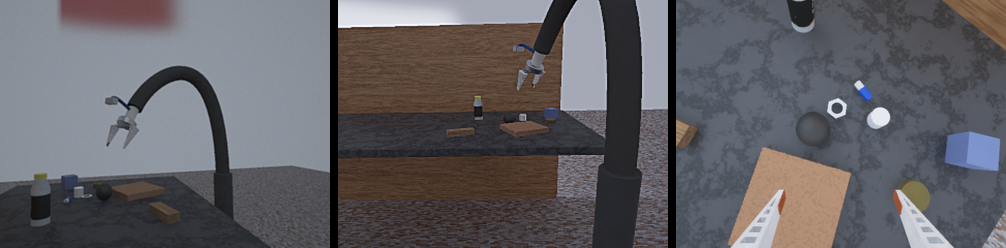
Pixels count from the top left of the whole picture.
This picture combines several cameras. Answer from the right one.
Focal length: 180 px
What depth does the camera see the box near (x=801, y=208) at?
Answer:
In this image, the depth of the box near (x=801, y=208) is roughly 280 mm.
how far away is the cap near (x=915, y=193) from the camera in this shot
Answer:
The distance between the lens and the cap near (x=915, y=193) is 306 mm.
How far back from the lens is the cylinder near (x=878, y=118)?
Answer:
The camera sees the cylinder near (x=878, y=118) at a depth of 309 mm.
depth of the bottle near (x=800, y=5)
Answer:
The camera sees the bottle near (x=800, y=5) at a depth of 294 mm.
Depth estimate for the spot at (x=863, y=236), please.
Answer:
The camera depth at the spot at (x=863, y=236) is 302 mm.
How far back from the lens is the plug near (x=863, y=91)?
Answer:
The estimated depth of the plug near (x=863, y=91) from the camera is 336 mm.
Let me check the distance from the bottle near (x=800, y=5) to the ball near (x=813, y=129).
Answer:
The distance from the bottle near (x=800, y=5) to the ball near (x=813, y=129) is 203 mm.
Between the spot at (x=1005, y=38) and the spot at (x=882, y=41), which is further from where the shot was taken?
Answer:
Of the spot at (x=882, y=41) and the spot at (x=1005, y=38), the more remote from the camera is the spot at (x=1005, y=38).
